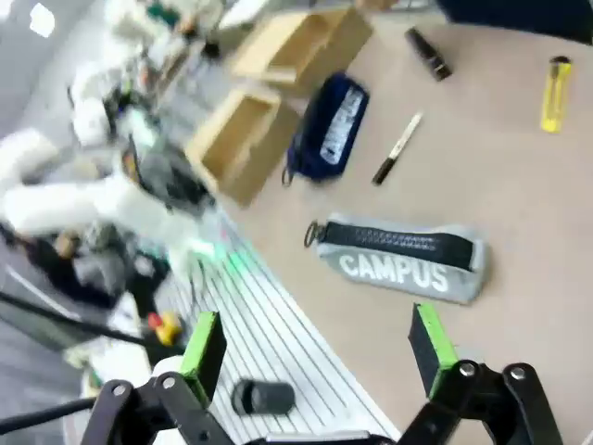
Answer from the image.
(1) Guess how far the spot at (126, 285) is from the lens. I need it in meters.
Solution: Somewhere near 2.164 m.
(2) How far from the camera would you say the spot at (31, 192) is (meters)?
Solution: About 0.662 m.
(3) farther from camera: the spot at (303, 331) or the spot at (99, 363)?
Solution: The spot at (99, 363) is further.
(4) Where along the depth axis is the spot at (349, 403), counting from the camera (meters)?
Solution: I'd say 0.532 m.
